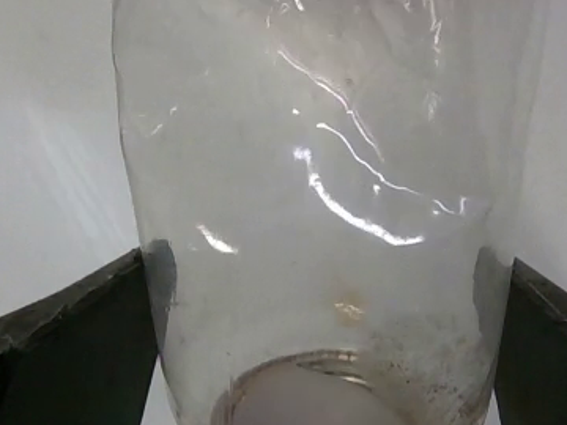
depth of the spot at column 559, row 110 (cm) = 30
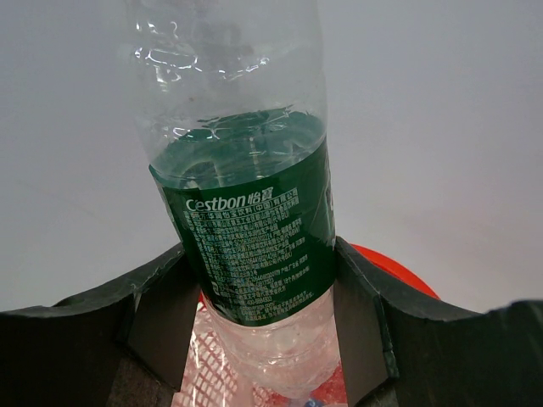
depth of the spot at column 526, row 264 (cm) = 31
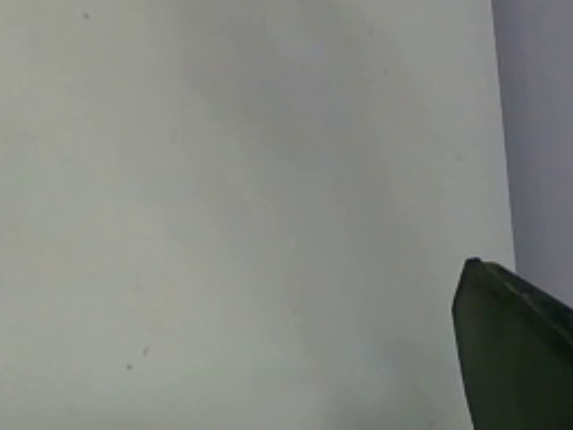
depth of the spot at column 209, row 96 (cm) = 53
